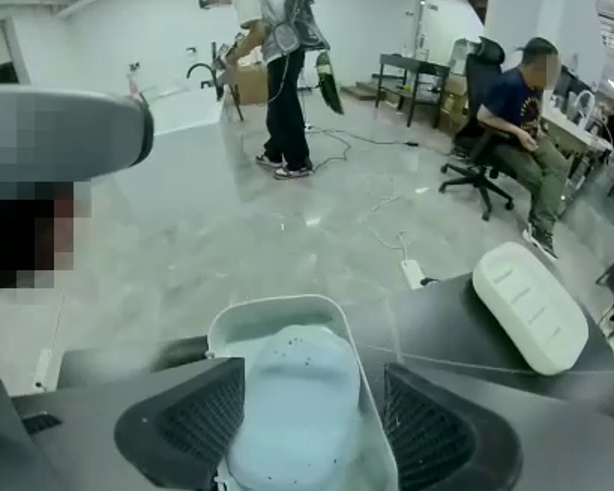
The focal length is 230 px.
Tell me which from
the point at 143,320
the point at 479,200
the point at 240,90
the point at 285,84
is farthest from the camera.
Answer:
the point at 240,90

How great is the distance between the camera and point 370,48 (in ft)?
11.707

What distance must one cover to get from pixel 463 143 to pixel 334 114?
79.75 inches

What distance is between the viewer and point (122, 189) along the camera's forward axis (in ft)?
3.825

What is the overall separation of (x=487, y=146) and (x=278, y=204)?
1.392m

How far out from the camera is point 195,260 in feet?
3.785

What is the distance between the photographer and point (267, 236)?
1.268 metres

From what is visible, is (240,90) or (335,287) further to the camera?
(240,90)

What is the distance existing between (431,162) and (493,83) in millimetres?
1004

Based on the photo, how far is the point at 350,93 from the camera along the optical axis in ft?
12.562

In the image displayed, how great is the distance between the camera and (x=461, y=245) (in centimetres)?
120.8

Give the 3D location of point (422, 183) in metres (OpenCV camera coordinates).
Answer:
(0.914, -0.493, 1.656)

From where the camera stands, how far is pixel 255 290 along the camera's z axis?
102.7 cm

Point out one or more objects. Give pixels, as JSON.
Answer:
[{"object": "white closed case", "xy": [532, 308]}, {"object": "soap dish", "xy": [273, 320]}]

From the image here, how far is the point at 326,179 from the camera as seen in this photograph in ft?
5.511

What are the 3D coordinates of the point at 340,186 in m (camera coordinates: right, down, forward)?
(0.238, -0.426, 1.608)

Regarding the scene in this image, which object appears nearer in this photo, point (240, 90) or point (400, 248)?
point (400, 248)

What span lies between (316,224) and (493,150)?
4.096 ft
